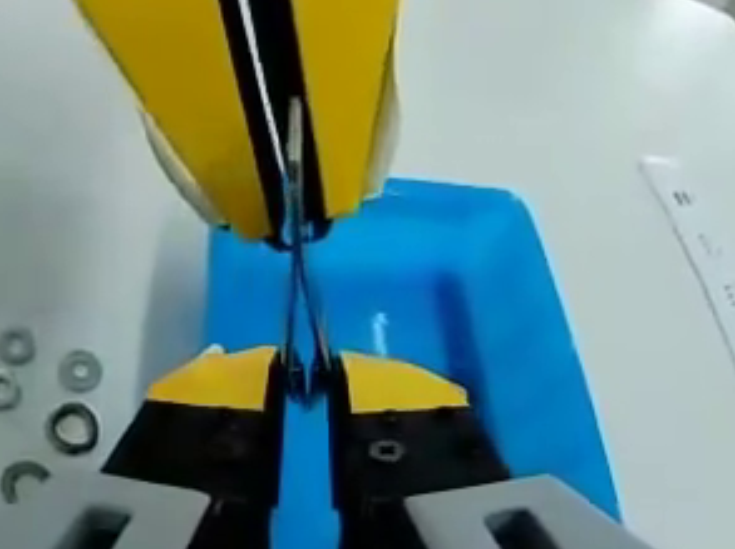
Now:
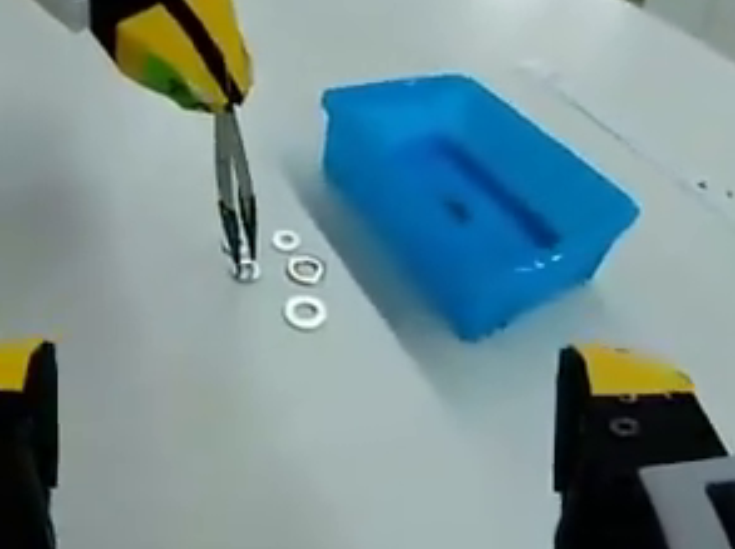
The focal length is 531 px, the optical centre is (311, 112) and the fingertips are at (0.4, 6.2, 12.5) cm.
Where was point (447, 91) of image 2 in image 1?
[488, 210]
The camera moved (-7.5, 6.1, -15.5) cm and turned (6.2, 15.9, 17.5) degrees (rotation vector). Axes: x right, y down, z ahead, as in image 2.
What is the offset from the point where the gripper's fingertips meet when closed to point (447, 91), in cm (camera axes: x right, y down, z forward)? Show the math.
Same point in image 1: (488, 210)
Lens distortion: small
Without the rotation = (488, 210) rotated by (-6.2, -15.9, -17.5) degrees = (367, 228)
Parallax in y = 228 - 91 = 137 px
Pixels from centre = 228 - 112 = 116 px
Depth = (focal length × move down - pixels from centre × move ahead) / parallax = (531 × 6.1 - 116 × (-15.5)) / 137 = (3239.1 - (-1798)) / 137 = 5037.1 / 137 = 36.8 cm
Right of the camera ≈ 9.6 cm
Down from the camera ≈ -1.5 cm
From the fingertips = (right, down, depth) - fingertips = (9.6, -1.5, 36.8) - (0.4, 6.2, 12.5) = (9.2, -7.7, 24.3) cm
If I closed now, would that point be between the fingertips? no
